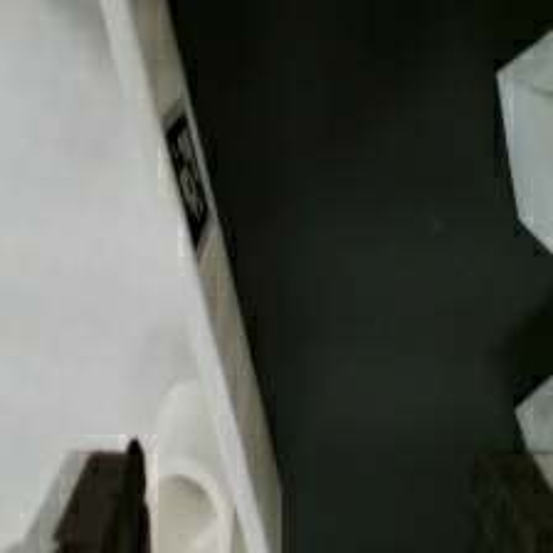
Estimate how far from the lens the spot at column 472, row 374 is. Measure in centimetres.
14.9 centimetres.
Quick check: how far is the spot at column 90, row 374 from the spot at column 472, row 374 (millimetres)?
145 millimetres.
